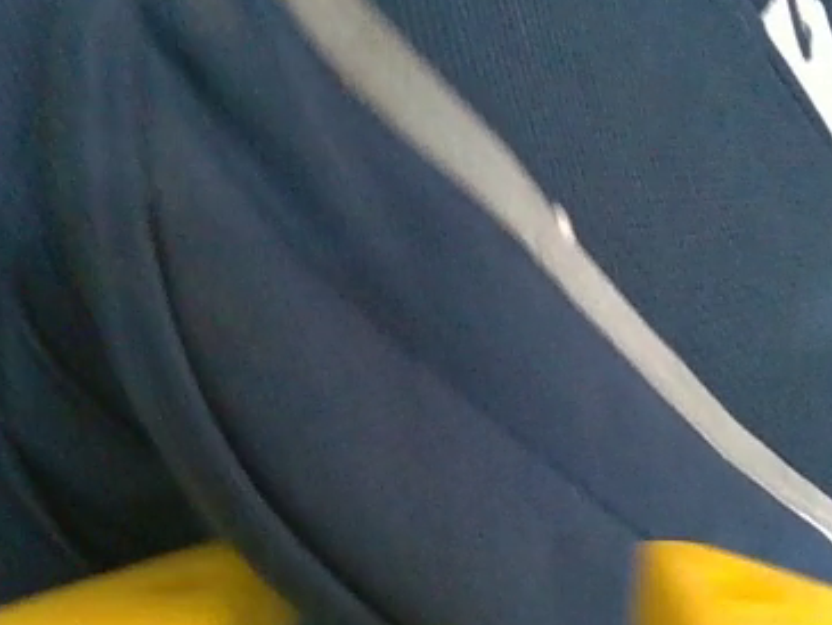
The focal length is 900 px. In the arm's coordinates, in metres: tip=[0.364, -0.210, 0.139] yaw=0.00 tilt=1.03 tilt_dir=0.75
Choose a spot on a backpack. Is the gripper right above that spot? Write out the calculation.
Backpack: pixel (313, 165)
Where the gripper would land: (442, 582)
Offset right in the image ≈ -0.015 m
Offset up in the image ≈ 0.045 m
Image right, in the arm's axes = (cos(yaw), sin(yaw)) = (cos(0.00), sin(0.00)) = (1.000, 0.000)
Image up, in the arm's axes = (-sin(yaw), cos(yaw)) = (0.000, 1.000)
Move = offset right × image right + offset up × image up = -0.015 × (1.000, 0.000) + 0.045 × (0.000, 1.000) = (-0.015, 0.045) m
Target = tip + move = (0.364, -0.210) + (-0.015, 0.045) = (0.349, -0.165) m
Length of the move = √((-0.015)² + 0.045²) = 0.047 m
Lined up (within 0.02 m)? 0.047 ≥ 0.02, so no
